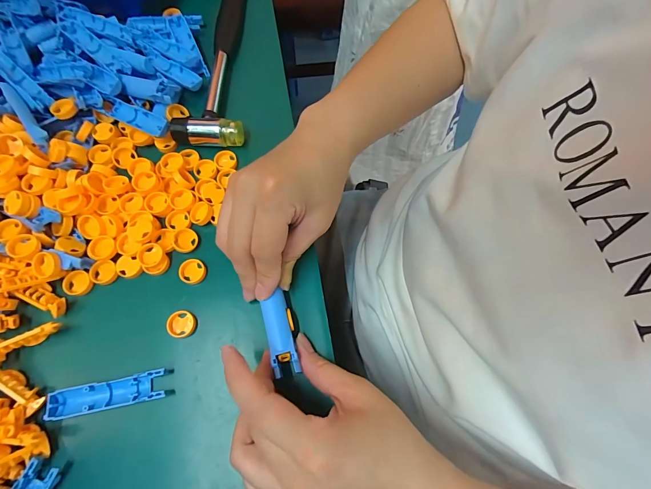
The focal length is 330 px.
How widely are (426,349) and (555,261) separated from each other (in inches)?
5.14

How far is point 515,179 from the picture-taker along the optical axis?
0.204 m

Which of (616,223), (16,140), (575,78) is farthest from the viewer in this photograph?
(16,140)

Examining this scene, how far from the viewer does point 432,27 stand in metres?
0.289

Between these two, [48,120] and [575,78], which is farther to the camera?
[48,120]

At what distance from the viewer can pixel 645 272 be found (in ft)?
0.504

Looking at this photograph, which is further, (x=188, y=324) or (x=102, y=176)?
(x=102, y=176)

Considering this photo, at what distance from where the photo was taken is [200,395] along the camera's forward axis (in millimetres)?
238

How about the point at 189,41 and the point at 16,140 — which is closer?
the point at 16,140

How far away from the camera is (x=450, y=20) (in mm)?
286

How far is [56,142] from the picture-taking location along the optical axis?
270 mm

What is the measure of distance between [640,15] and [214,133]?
11.20 inches

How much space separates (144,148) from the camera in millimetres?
303

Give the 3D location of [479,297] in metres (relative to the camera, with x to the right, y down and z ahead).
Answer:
(0.107, 0.037, 0.229)

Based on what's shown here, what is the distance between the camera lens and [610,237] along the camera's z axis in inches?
6.46

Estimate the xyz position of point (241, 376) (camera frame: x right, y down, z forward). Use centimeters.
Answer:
(-4.8, 7.6, 18.9)

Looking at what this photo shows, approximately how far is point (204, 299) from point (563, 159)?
0.258 meters

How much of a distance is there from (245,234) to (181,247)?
0.274 ft

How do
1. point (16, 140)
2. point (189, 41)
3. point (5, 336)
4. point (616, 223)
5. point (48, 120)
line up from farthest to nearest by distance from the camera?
point (189, 41)
point (48, 120)
point (16, 140)
point (5, 336)
point (616, 223)

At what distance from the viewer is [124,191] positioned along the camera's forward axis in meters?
0.278

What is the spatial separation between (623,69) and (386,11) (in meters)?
0.374

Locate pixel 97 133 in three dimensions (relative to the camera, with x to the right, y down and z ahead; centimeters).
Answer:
(-20.4, -9.9, 29.5)

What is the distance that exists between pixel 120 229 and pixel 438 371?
284mm
